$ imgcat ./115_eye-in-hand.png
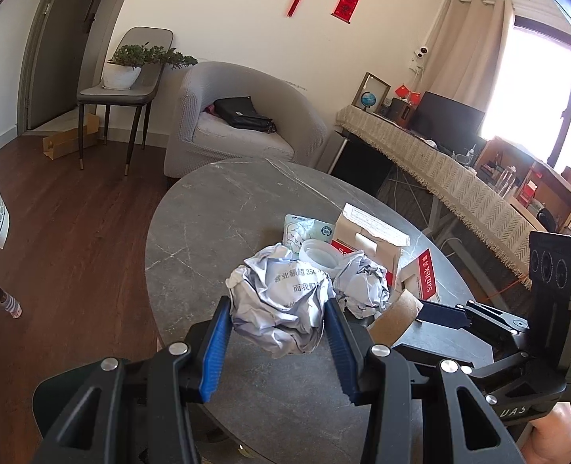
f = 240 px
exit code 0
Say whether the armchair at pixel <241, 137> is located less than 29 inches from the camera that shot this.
No.
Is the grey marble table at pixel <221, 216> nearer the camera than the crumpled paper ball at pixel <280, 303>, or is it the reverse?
The crumpled paper ball.
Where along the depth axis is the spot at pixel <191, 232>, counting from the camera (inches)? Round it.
~8 inches.
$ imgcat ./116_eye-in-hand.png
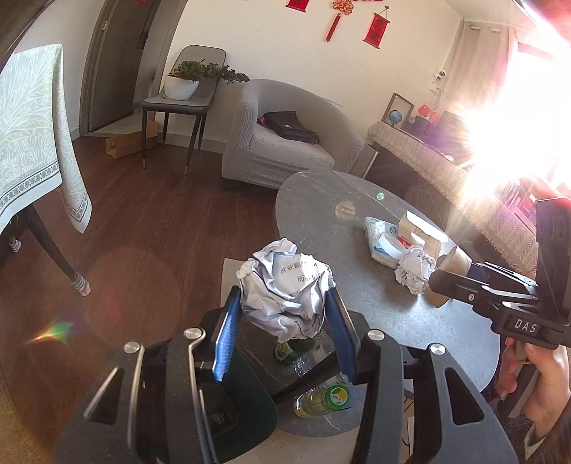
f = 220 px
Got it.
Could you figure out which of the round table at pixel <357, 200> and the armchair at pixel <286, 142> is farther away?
The armchair.
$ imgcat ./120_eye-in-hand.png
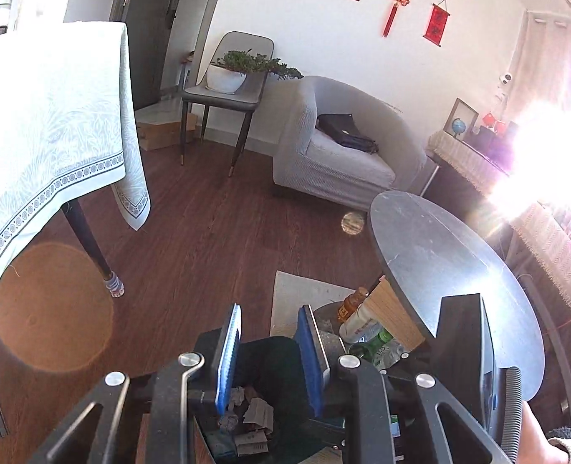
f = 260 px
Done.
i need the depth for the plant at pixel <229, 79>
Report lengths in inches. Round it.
~46 inches.
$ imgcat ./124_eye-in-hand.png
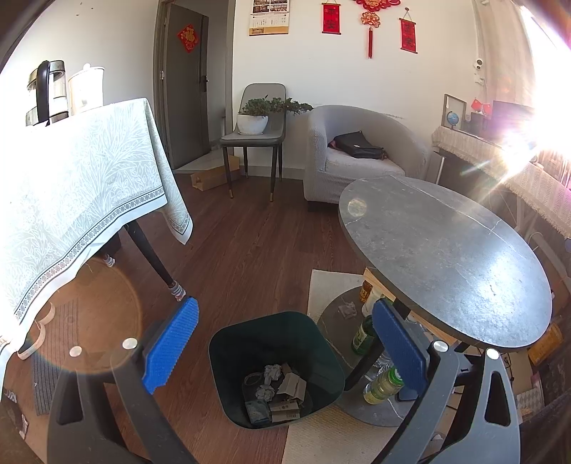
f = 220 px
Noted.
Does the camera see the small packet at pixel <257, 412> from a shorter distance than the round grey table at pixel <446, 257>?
No.
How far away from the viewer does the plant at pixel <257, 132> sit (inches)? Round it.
~54 inches.
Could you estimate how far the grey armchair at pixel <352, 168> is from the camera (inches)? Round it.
~44 inches.
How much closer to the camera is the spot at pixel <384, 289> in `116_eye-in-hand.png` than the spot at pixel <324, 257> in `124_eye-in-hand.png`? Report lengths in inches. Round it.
32 inches.
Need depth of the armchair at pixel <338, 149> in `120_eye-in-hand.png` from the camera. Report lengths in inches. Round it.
~46 inches.
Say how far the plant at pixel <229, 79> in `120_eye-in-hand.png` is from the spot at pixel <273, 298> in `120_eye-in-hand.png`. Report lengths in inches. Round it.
~44 inches.
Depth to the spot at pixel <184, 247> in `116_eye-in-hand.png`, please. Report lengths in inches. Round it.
~32 inches.
